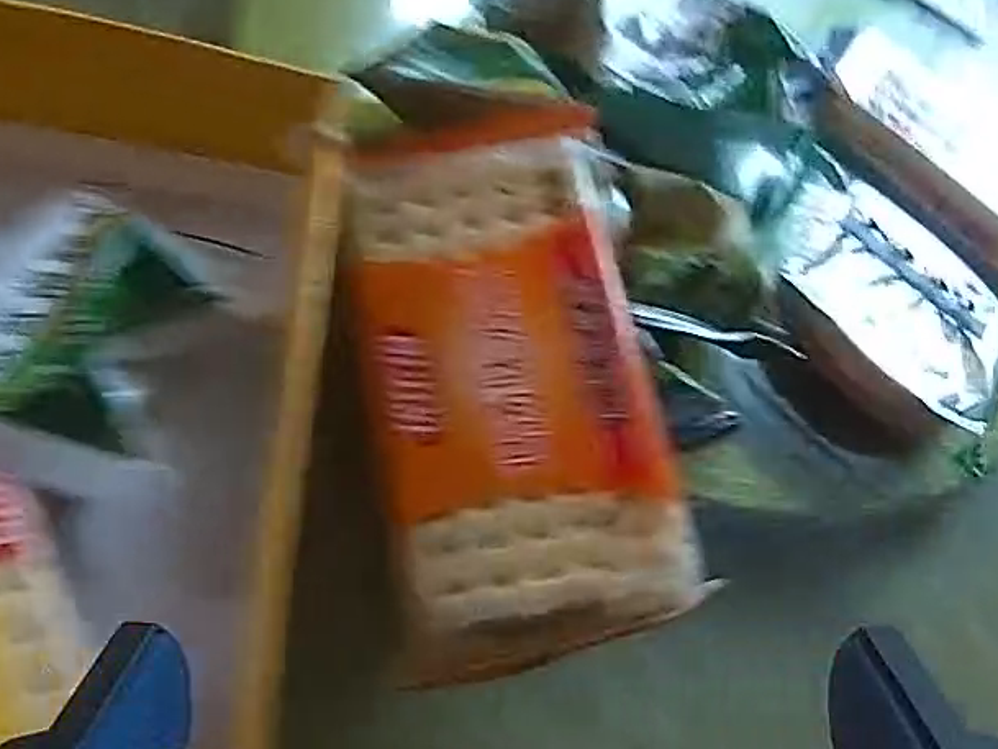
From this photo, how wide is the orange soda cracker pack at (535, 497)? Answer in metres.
0.056 m
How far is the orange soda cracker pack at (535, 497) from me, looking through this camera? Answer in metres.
0.198 m
